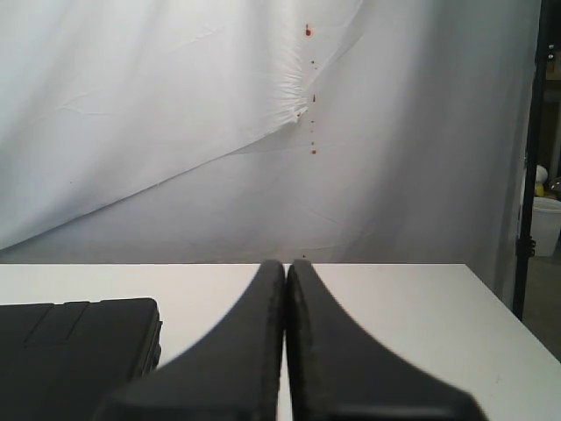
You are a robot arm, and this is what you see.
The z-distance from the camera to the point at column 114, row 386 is 0.355 m.
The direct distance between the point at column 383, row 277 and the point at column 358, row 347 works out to 0.621 m.
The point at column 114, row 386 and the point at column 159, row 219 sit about 0.632 m from each other.
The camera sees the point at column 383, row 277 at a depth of 0.667 m.
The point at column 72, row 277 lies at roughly 0.661 m from the camera.
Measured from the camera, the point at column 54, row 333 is 0.425 m away.
